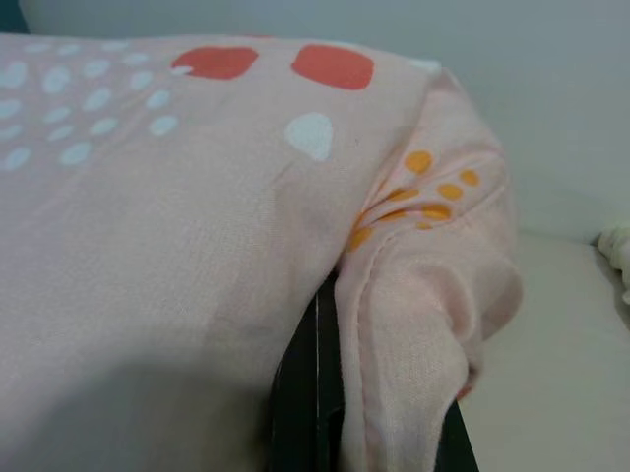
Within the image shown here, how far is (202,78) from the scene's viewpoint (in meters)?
0.115

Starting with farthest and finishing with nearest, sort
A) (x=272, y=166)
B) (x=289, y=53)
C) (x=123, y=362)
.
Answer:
(x=289, y=53) > (x=272, y=166) > (x=123, y=362)

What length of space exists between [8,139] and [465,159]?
13.7 centimetres

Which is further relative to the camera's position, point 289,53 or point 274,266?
point 289,53

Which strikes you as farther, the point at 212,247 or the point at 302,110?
the point at 302,110

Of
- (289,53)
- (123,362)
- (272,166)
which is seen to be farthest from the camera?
(289,53)

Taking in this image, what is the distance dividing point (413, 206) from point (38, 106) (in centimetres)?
12.5

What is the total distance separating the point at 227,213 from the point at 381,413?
0.044 m

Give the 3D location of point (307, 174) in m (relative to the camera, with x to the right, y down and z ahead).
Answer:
(-0.002, -0.013, 0.088)

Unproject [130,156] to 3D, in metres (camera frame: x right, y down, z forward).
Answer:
(-0.041, -0.017, 0.088)

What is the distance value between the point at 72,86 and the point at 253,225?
0.104 m

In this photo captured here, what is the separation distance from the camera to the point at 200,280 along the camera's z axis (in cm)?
6.9

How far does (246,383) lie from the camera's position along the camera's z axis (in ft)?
0.228

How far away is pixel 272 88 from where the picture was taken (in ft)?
0.340

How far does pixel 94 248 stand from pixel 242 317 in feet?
0.098

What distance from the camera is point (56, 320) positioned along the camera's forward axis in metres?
0.065

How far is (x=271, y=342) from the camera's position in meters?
0.072

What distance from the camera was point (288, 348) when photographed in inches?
2.77

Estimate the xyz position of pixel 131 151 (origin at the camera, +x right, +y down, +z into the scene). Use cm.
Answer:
(-4.2, -1.8, 9.1)

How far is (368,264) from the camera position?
0.259 ft

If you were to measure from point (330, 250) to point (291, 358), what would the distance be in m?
0.026

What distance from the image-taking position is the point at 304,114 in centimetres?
9.7

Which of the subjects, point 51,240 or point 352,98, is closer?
point 51,240
